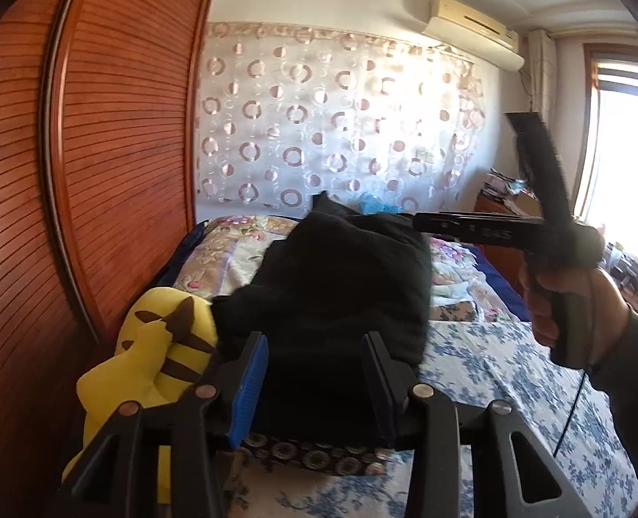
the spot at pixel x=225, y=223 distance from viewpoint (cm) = 119.3
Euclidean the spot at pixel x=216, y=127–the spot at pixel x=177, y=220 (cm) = 112.3
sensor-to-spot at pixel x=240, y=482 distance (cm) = 15.3
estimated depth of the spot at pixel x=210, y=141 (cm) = 174.7
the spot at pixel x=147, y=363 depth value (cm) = 28.5
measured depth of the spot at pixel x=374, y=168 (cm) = 191.8
